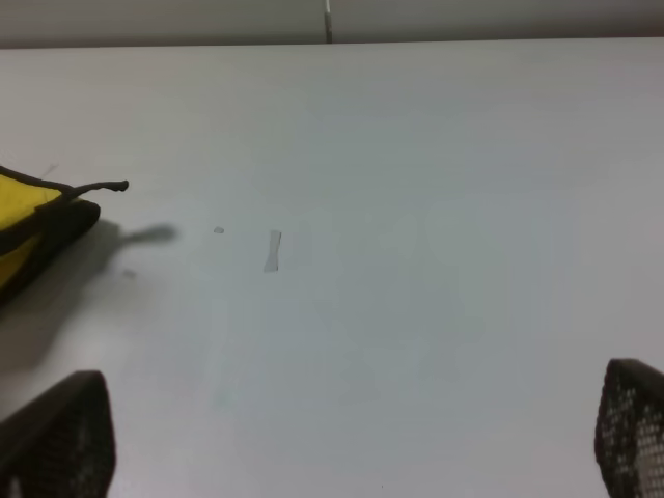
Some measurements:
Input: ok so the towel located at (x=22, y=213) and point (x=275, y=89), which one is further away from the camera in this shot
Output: point (x=275, y=89)
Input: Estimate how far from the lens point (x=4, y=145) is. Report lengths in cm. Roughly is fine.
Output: 54 centimetres
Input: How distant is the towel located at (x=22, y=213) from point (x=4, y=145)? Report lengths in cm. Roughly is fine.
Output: 19 centimetres
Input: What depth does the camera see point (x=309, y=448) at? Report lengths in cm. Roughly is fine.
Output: 36 centimetres
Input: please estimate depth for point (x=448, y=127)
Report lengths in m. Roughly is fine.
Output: 0.53 metres
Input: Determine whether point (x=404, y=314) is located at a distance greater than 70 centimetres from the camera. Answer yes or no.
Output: no
